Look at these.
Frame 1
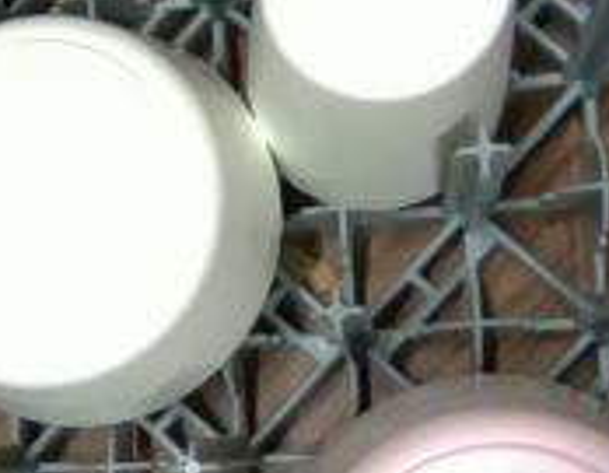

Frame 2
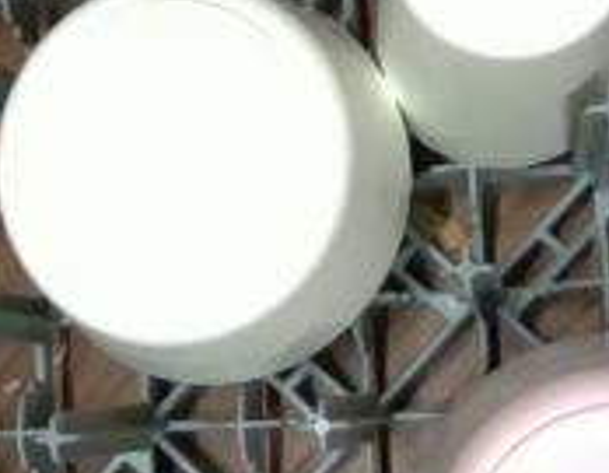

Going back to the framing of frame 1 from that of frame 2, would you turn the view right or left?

right

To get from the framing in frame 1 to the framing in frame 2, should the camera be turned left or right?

left

